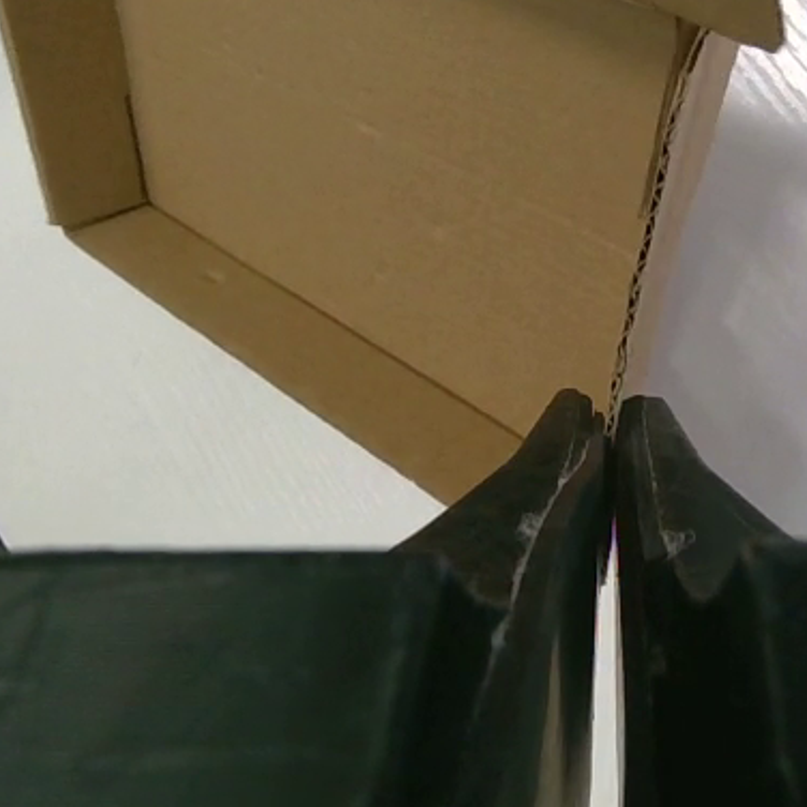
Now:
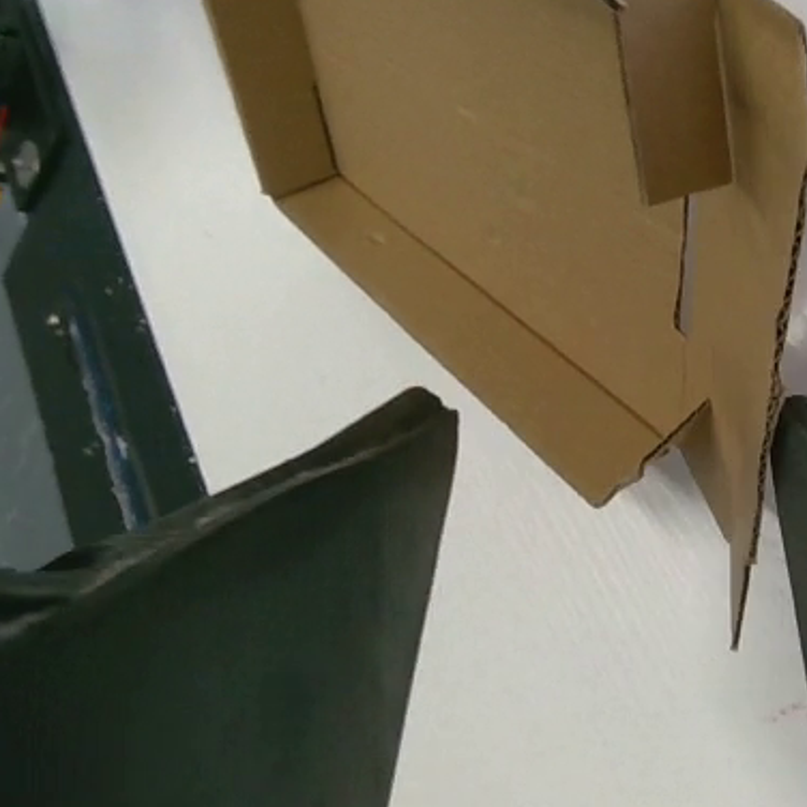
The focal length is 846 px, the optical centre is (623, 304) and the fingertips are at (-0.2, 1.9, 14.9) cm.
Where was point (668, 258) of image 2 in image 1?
[627, 285]
